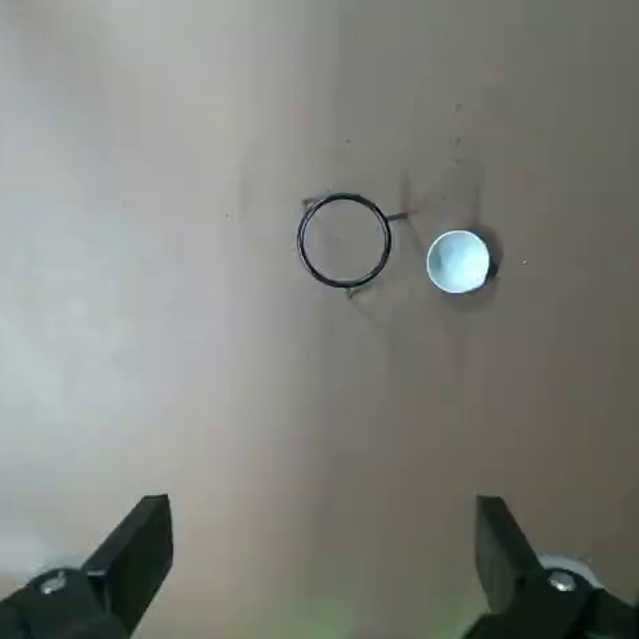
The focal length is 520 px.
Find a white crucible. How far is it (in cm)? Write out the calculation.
Location: (459, 260)
Edge pixels: (426, 261), (490, 261)
Apparent span = 490 − 426 = 64 px
Real span ≈ 6.8 cm
Distance = focal length × real span / apparent span = 520 × 6.8 / 64 = 55.2 cm
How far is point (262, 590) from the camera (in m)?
0.656
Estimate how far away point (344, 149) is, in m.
0.555
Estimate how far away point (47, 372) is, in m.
0.615
